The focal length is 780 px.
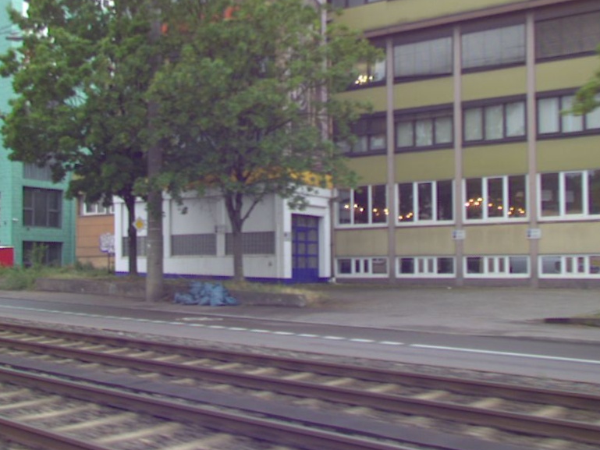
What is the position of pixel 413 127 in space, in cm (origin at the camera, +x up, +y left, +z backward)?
(427, -505, -3568)

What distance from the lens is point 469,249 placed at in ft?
112

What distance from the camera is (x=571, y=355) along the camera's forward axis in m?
13.6

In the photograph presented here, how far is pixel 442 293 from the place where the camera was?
30090 mm

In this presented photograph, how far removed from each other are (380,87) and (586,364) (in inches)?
1014

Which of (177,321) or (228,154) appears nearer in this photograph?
(177,321)

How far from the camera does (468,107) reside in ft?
113

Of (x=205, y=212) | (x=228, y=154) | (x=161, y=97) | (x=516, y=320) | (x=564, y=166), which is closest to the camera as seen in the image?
(x=516, y=320)

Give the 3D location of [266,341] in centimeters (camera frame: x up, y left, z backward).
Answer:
(-216, 66, -1481)

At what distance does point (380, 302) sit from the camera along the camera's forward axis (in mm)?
25983

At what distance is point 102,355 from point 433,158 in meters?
26.2

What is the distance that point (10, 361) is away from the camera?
10.6m

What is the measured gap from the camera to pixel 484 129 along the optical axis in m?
34.1

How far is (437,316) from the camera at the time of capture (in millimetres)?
20926

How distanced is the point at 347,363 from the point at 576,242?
23.7 meters

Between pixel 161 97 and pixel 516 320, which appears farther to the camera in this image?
pixel 161 97

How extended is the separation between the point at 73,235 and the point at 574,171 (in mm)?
31068

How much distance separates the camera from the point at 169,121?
2639cm

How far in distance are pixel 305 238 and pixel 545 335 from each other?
22263mm

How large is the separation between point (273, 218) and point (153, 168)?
304 inches

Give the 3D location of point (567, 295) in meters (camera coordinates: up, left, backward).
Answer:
(-2.41, -9.23, -27.82)

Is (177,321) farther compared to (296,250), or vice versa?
(296,250)

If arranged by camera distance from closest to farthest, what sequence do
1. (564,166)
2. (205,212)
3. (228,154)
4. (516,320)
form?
(516,320) → (228,154) → (564,166) → (205,212)
